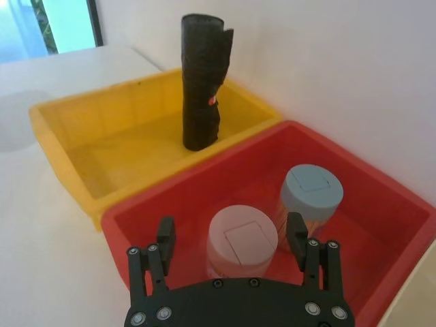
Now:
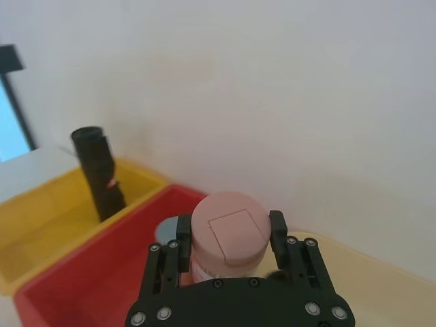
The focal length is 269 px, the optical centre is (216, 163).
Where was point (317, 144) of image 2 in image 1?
out of view
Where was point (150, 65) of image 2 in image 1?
out of view
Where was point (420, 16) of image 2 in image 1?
out of view
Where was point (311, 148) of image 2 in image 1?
out of view
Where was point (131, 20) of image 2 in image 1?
out of view
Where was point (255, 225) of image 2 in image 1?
moved
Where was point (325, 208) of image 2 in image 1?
out of view
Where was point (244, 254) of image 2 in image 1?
moved
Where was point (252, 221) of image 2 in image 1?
moved
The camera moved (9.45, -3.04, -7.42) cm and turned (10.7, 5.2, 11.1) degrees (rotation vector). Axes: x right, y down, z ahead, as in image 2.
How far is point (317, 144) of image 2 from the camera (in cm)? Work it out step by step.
Same point in image 1: out of view, so can't triangulate
Depth ~ 25.1 cm
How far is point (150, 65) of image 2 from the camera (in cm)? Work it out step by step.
Same point in image 1: out of view, so can't triangulate
Depth ~ 35.9 cm
